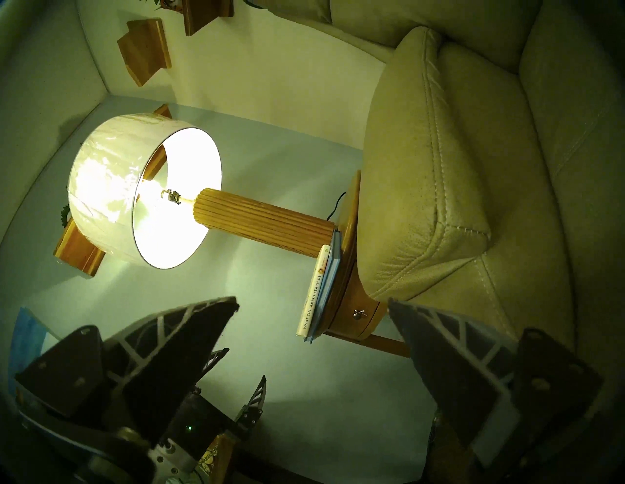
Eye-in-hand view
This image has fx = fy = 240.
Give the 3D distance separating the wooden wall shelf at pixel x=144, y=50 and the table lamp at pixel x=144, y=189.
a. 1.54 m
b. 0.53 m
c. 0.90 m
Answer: c
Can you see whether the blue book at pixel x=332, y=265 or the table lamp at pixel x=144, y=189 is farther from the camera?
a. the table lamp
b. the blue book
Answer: a
